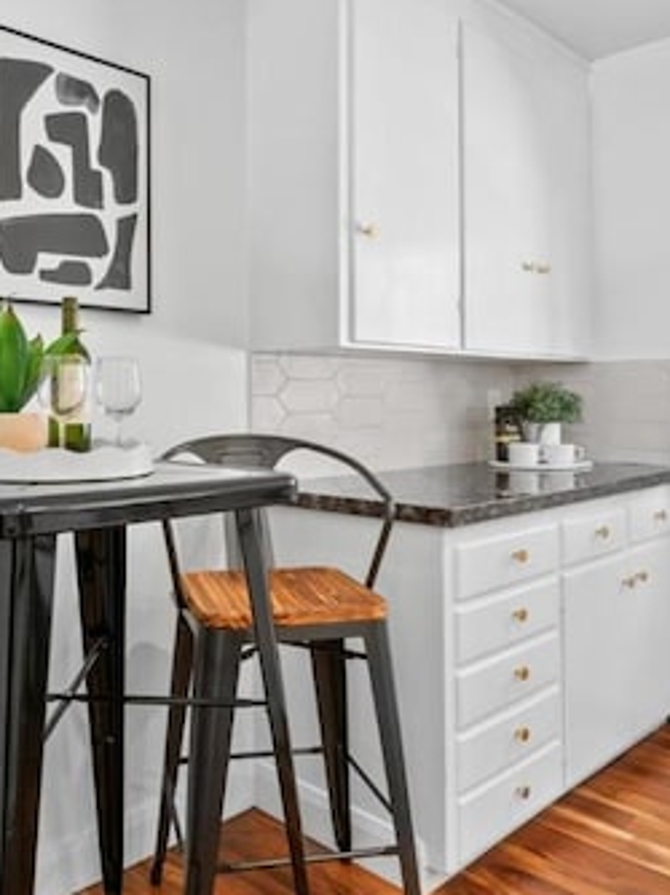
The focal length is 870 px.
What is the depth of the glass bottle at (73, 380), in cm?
142.2
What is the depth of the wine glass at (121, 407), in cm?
154.4
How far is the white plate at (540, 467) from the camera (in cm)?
294.6
